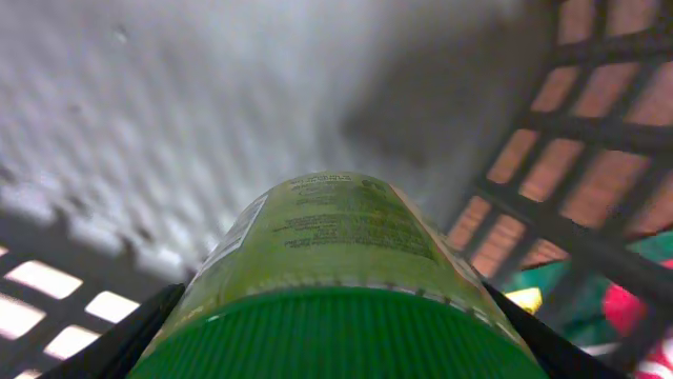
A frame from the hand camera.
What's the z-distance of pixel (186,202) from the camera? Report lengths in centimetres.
18 cm
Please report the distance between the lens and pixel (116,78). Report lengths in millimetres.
157 mm
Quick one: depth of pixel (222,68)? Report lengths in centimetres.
16 cm
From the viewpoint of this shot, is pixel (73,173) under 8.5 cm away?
no
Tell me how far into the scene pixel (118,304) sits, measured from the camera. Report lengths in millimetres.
162 mm
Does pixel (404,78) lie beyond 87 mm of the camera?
yes
